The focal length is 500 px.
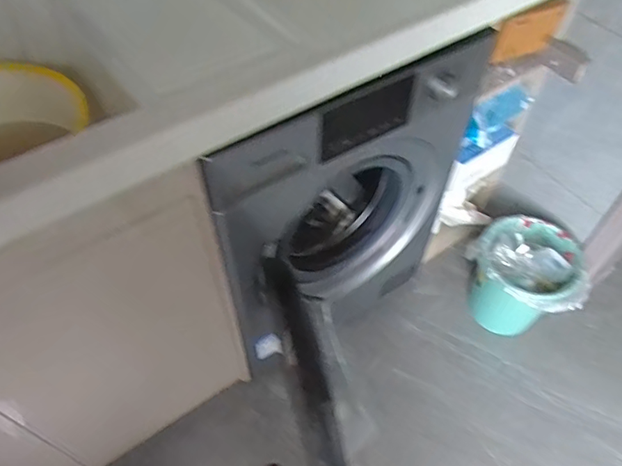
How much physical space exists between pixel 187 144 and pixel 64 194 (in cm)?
15.8

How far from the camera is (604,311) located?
1466 mm

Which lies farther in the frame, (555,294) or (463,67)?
(555,294)

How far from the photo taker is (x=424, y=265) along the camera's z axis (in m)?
1.60

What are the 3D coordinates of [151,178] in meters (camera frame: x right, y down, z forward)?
(-0.206, -0.070, 0.651)

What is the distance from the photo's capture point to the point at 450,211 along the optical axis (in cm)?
138.2

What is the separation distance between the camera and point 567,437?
1227 millimetres

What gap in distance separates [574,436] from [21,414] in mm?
1265

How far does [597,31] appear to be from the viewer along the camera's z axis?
1095mm

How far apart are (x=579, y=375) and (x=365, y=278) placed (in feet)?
2.19

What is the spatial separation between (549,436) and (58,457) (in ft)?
3.89

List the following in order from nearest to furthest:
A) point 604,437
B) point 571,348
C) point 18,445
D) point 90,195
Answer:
point 90,195, point 18,445, point 604,437, point 571,348

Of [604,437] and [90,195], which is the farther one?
[604,437]

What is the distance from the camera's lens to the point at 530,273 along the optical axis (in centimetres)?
126.1

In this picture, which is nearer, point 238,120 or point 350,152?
point 238,120

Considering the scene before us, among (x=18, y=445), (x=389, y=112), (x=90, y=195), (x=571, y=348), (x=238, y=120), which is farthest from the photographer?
(x=571, y=348)

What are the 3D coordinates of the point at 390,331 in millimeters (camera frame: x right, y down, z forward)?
(246, 303, 1516)

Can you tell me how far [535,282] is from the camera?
4.124 feet

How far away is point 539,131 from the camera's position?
1.35 m

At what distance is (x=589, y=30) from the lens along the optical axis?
3.640 ft

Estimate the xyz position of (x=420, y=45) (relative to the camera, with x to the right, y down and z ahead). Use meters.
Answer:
(0.169, -0.289, 0.771)

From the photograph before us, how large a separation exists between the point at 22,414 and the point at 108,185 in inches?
24.71

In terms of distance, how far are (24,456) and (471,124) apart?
122.3 centimetres
